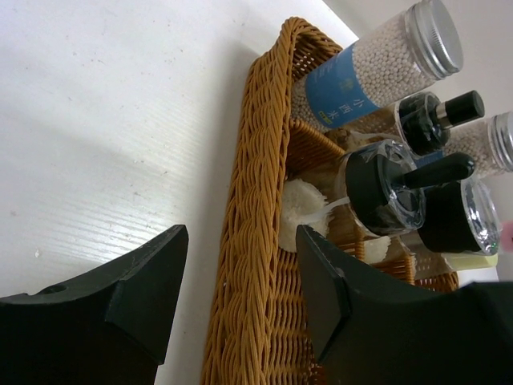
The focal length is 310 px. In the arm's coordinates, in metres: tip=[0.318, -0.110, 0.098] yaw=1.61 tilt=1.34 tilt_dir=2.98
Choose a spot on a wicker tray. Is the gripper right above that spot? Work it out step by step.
Wicker tray: pixel (259, 344)
Where the gripper would land: (162, 258)
Offset right in the picture ≈ 0.035 m
Offset up in the picture ≈ -0.051 m
Picture right, in the arm's axes = (cos(yaw), sin(yaw)) = (cos(1.61), sin(1.61)) = (-0.039, 0.999)
Picture up, in the arm's axes = (-sin(yaw), cos(yaw)) = (-0.999, -0.039)
Move = offset right × picture right + offset up × picture up = 0.035 × (-0.039, 0.999) + (-0.051) × (-0.999, -0.039) = (0.050, 0.037) m
Goal = tip + move = (0.318, -0.110) + (0.050, 0.037) = (0.368, -0.073) m
Length of the move = √(0.050² + 0.037²) = 0.062 m
Lined up (within 0.02 m)? 0.062 ≥ 0.02, so no
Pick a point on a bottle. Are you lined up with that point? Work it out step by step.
Bottle: pixel (414, 51)
Where the gripper would land: (162, 258)
Offset right in the picture ≈ 0.100 m
Offset up in the picture ≈ 0.132 m
Picture right, in the arm's axes = (cos(yaw), sin(yaw)) = (cos(1.61), sin(1.61)) = (-0.039, 0.999)
Picture up, in the arm's axes = (-sin(yaw), cos(yaw)) = (-0.999, -0.039)
Move = offset right × picture right + offset up × picture up = 0.100 × (-0.039, 0.999) + 0.132 × (-0.999, -0.039) = (-0.136, 0.095) m
Goal = tip + move = (0.318, -0.110) + (-0.136, 0.095) = (0.182, -0.015) m
Length of the move = √((-0.136)² + 0.095²) = 0.166 m
Lined up (within 0.02 m)? 0.166 ≥ 0.02, so no
